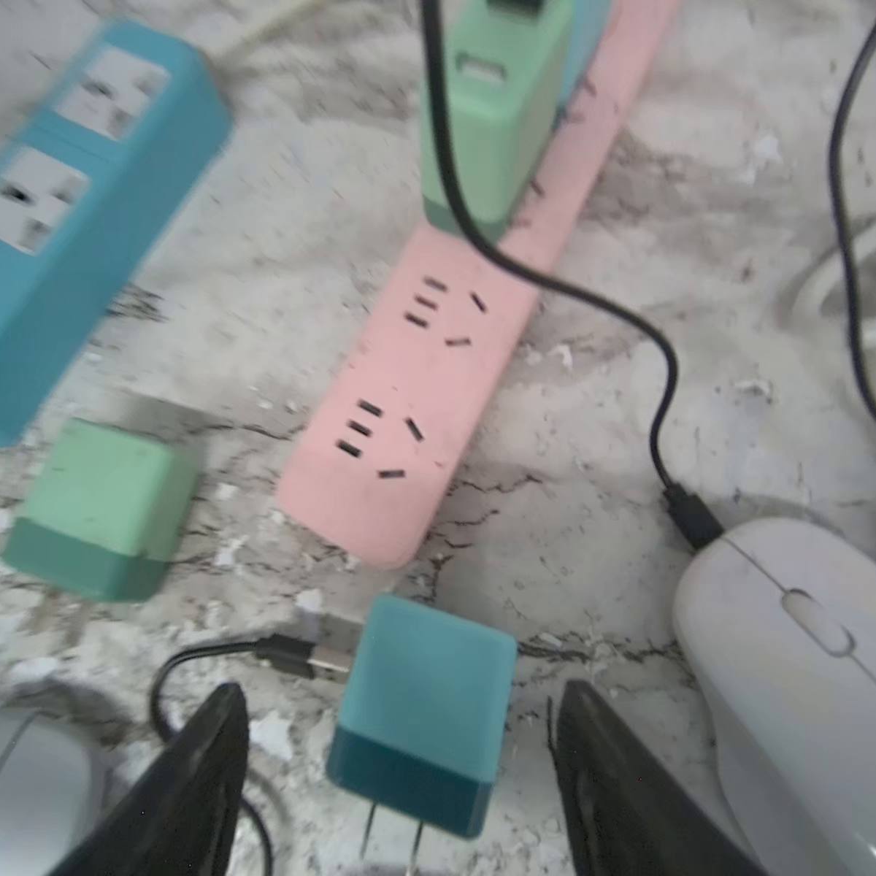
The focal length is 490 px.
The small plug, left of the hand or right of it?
right
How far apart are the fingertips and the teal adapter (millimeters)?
30
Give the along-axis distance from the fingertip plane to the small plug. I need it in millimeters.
59
